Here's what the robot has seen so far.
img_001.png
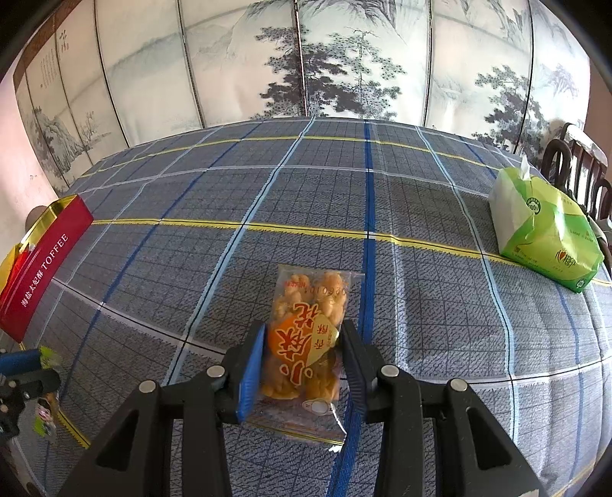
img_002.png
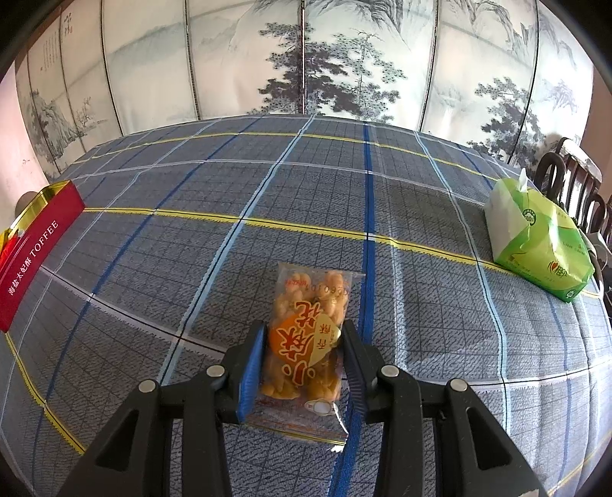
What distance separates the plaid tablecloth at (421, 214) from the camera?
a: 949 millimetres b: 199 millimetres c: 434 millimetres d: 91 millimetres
b: 199 millimetres
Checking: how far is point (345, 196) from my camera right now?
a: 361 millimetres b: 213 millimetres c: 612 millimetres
b: 213 millimetres
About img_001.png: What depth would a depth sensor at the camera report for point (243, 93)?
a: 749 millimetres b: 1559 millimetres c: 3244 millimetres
a: 749 millimetres
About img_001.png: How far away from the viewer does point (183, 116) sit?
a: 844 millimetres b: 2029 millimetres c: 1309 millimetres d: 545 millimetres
a: 844 millimetres
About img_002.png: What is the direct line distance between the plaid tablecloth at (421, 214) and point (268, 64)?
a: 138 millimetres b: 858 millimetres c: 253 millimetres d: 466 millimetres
b: 858 millimetres
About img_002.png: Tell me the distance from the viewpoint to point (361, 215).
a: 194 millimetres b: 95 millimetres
a: 194 millimetres
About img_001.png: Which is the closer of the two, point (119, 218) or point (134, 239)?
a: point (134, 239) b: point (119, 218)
a: point (134, 239)
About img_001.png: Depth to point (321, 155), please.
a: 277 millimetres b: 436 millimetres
a: 277 millimetres
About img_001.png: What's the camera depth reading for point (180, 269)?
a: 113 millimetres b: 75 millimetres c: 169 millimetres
c: 169 millimetres
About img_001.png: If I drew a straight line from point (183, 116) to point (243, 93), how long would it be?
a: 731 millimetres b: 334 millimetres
b: 334 millimetres
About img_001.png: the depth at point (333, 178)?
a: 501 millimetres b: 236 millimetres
b: 236 millimetres
